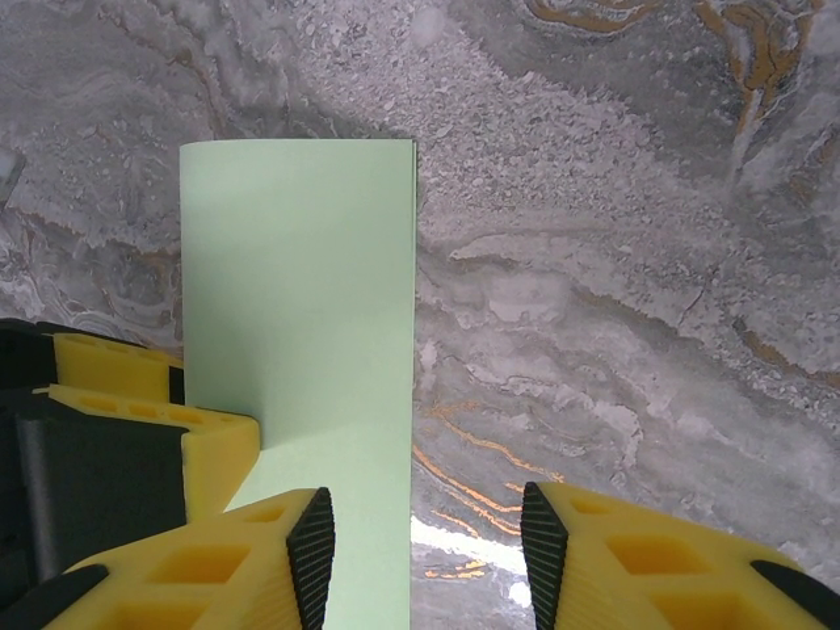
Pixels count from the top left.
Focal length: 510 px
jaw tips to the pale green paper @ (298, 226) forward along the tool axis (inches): 4.0
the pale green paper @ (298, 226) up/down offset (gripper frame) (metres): up: 0.025
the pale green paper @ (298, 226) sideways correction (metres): left: 0.043
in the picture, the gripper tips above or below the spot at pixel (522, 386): below
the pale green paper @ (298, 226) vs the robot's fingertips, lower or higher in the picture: higher
